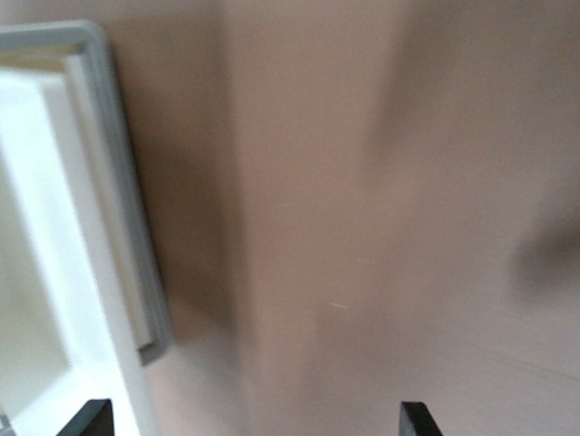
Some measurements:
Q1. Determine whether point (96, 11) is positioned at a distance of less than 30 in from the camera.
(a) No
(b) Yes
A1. (b) Yes

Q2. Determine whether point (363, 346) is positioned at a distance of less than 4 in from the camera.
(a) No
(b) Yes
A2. (a) No

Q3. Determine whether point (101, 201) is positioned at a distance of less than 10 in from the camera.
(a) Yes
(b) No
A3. (b) No

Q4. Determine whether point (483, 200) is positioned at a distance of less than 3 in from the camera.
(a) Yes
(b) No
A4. (b) No

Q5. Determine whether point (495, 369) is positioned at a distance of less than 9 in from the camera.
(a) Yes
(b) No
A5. (a) Yes

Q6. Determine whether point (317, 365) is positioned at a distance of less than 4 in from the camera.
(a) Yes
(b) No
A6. (b) No

